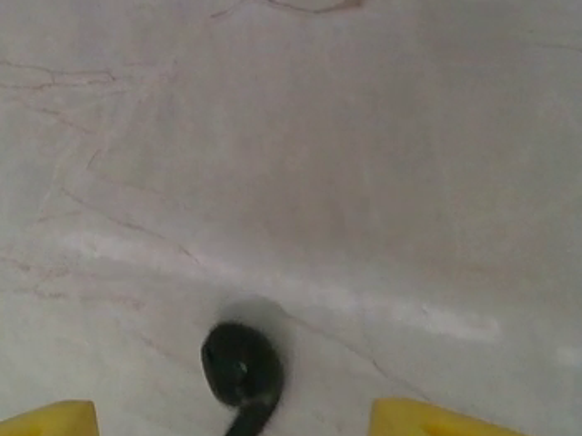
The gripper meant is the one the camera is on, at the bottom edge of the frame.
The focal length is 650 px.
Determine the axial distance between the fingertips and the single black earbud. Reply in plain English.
Along where the gripper points, the separation between its tips and the single black earbud is 2.7 centimeters.

